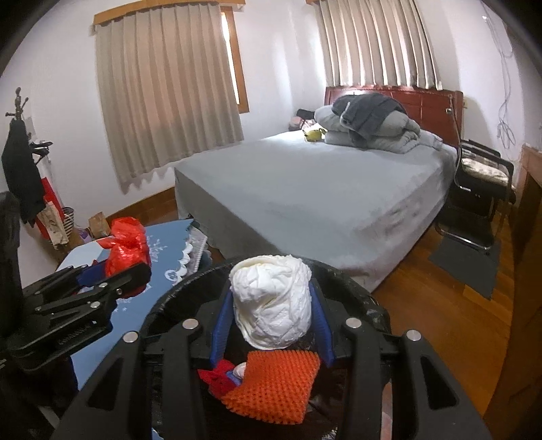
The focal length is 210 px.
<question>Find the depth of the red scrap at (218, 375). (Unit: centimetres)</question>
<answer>28.8 centimeters</answer>
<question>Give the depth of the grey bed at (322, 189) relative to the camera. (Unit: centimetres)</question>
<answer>70.8 centimeters</answer>
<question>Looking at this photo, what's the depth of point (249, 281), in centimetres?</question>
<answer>10.4 centimeters</answer>
